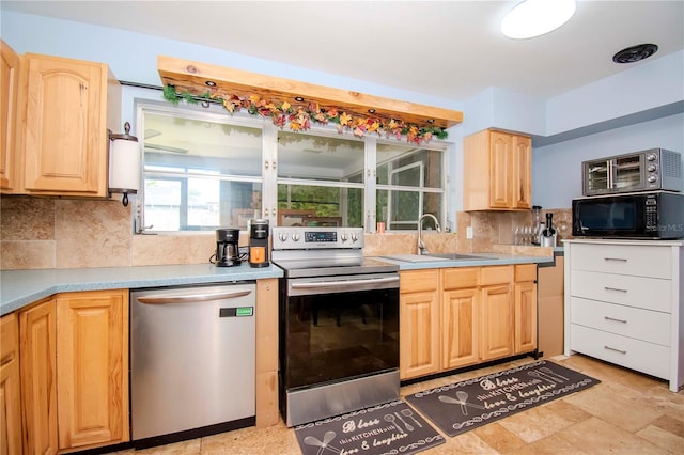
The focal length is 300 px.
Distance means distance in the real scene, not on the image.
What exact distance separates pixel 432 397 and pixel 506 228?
88.0 inches

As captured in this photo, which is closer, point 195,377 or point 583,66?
point 195,377

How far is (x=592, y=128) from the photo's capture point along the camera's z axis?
2961 millimetres

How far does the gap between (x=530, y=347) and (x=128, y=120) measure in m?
3.72

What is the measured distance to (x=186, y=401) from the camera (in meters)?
1.64

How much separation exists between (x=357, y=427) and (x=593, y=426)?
140 cm

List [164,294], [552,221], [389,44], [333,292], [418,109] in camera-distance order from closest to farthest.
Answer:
[164,294] → [333,292] → [389,44] → [418,109] → [552,221]

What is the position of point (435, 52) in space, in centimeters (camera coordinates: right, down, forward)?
(73, -136, 233)

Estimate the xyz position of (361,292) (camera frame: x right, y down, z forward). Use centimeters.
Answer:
(13, 43, 198)

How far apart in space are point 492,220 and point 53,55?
4000 millimetres

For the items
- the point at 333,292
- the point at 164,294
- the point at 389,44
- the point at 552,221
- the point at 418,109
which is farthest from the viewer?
the point at 552,221

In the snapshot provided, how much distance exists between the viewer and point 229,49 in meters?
2.31

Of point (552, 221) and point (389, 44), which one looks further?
point (552, 221)

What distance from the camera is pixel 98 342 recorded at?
59.2 inches

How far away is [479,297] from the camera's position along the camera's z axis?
97.2 inches

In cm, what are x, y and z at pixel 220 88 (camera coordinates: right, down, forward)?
(-87, -100, 216)

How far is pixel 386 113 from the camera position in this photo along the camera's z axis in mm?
2637

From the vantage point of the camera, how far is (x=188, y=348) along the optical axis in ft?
5.35

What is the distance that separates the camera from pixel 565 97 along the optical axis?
3.02m

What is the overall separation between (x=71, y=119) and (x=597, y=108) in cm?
408

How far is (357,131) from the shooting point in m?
2.74

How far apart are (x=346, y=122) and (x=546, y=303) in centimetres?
246

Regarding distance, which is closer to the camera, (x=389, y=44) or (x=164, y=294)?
(x=164, y=294)
